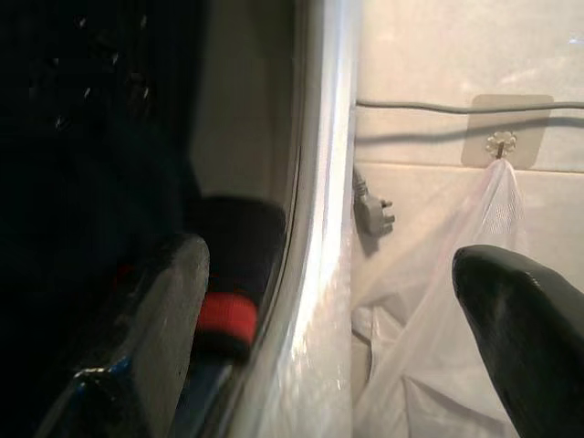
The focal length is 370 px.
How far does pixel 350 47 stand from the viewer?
28.2cm

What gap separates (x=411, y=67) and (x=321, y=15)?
0.278 m

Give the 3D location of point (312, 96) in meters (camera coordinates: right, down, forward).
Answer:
(0.011, -0.079, 0.240)

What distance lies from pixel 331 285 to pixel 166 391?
213 mm

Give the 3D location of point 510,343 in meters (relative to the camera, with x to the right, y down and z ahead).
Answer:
(0.043, 0.025, 0.074)

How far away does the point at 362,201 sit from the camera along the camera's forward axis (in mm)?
512

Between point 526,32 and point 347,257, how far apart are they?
37.0 cm

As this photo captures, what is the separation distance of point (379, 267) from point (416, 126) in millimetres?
207

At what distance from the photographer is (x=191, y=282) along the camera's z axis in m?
0.087

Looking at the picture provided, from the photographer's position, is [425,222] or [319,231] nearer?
[319,231]

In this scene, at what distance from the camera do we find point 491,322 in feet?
0.265

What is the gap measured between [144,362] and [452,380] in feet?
1.614

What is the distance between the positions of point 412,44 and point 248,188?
0.347 metres

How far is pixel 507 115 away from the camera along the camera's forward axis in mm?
463

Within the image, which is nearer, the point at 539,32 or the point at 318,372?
the point at 318,372

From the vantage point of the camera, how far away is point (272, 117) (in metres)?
0.242

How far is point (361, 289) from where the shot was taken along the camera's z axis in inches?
22.02

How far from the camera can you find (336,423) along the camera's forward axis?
241 millimetres

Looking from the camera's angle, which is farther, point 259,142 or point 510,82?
point 510,82

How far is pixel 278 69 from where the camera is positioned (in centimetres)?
23.3

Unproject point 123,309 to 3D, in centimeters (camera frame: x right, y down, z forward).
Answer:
(-3.0, 1.6, 6.5)
